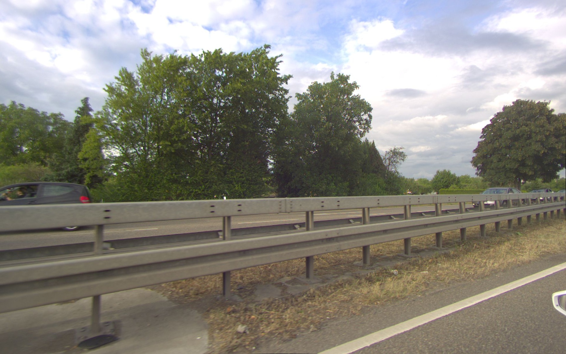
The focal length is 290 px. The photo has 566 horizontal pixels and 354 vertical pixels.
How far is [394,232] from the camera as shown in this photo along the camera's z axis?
496cm

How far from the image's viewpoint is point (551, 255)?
19.9 feet

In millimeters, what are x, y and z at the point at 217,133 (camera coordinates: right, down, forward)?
(-4101, -2660, 17479)

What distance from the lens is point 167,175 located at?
1694cm

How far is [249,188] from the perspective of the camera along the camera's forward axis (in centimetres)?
2003

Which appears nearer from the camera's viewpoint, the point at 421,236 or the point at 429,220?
the point at 429,220

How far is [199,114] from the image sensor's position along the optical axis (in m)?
16.2

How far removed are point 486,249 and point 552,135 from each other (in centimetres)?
4675

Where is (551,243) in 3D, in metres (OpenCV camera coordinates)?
(6.37, 1.49, 6.95)

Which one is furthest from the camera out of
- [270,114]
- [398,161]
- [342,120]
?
[398,161]

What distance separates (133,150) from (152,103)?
3.36 metres

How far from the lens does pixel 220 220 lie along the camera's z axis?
11.3ft

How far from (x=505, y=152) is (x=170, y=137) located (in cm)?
4756

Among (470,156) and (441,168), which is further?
(441,168)

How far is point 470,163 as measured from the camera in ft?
148

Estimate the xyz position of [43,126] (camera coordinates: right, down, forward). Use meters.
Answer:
(-31.69, -6.58, 38.05)

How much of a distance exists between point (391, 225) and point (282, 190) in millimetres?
25557

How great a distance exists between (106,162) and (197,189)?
489 centimetres

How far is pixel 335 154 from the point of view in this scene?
2256cm

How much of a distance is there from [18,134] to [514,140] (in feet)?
225

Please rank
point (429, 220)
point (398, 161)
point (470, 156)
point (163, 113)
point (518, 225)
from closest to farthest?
point (429, 220) < point (518, 225) < point (163, 113) < point (398, 161) < point (470, 156)

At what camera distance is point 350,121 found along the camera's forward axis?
75.4 ft

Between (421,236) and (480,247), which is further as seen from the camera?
(421,236)
